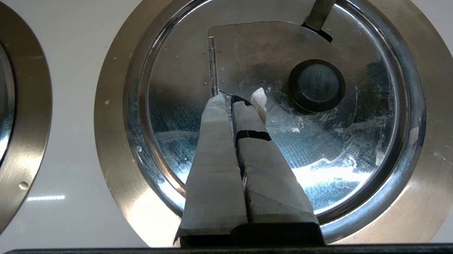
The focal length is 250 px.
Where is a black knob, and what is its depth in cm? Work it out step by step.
Location: (317, 85)
Edge pixels: (288, 85), (345, 85)
Apparent span = 345 − 288 = 57 px
Actual span ≈ 4.1 cm
Distance from the camera = focal length × actual span / apparent span = 250 × 4.1 / 57 = 18.0 cm
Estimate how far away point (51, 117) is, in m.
0.223
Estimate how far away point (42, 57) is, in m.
0.237
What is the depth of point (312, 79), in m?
0.188
